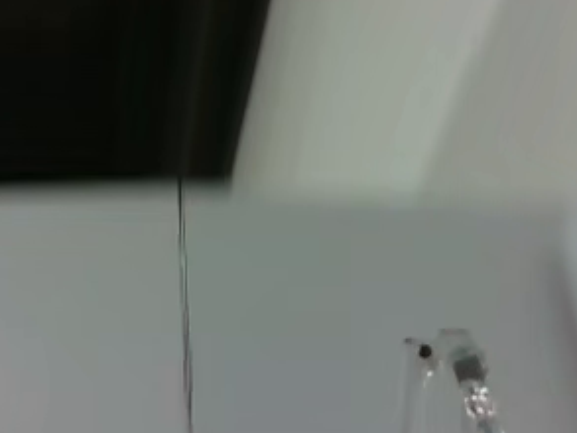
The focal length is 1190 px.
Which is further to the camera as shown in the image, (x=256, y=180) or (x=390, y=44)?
(x=256, y=180)

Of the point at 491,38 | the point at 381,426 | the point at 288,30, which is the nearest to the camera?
the point at 381,426

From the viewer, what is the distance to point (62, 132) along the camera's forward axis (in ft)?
12.290

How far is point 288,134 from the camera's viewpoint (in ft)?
7.943

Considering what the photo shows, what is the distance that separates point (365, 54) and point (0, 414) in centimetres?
109.3

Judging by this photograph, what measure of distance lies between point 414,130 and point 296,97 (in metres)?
0.718

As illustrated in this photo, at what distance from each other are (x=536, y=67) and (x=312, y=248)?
356 mm

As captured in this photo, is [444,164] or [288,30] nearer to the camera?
[444,164]

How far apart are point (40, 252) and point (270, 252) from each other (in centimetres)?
21.6

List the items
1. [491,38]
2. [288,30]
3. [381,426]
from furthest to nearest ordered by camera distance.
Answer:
[288,30] → [491,38] → [381,426]

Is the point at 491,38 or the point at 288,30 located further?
the point at 288,30

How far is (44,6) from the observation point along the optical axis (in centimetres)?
341.1

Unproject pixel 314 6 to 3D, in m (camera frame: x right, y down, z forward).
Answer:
(0.048, -0.399, 2.264)

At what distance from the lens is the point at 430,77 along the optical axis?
163.5cm

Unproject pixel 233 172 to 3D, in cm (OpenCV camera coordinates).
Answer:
(-14.3, -11.5, 307.9)

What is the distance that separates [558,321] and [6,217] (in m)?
0.528

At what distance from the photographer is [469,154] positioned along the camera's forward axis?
150.4cm

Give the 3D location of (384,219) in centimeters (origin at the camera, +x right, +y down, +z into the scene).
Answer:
(9.6, 0.3, 118.5)

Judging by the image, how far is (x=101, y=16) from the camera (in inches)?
134.44

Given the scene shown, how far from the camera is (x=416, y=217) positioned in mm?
1193

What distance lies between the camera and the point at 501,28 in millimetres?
1405

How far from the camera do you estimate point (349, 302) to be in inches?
43.82

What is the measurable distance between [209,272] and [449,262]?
9.33 inches
